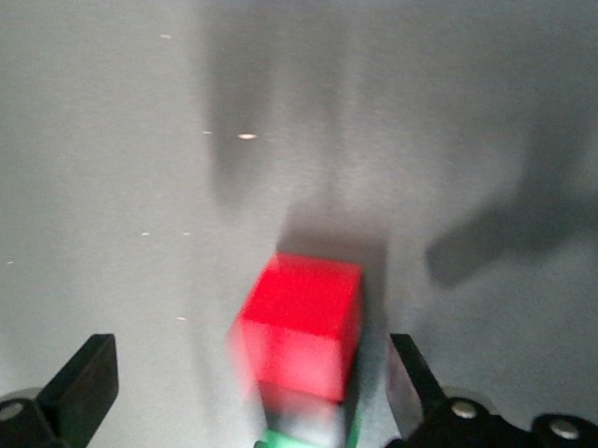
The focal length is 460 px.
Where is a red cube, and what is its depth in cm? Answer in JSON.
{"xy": [297, 330], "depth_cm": 14.0}
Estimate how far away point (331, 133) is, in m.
0.14
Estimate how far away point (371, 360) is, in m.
0.19
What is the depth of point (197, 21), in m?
0.14
